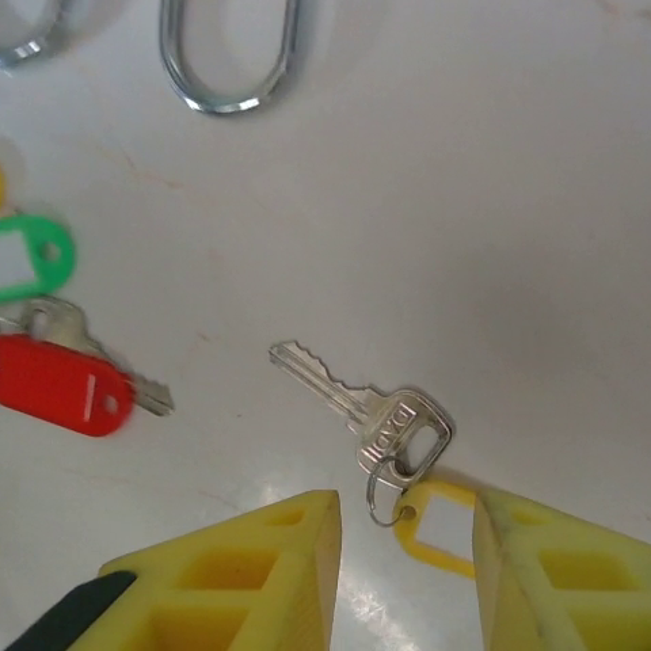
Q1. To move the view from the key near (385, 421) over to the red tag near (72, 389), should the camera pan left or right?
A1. left

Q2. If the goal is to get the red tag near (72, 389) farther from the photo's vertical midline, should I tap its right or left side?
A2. right

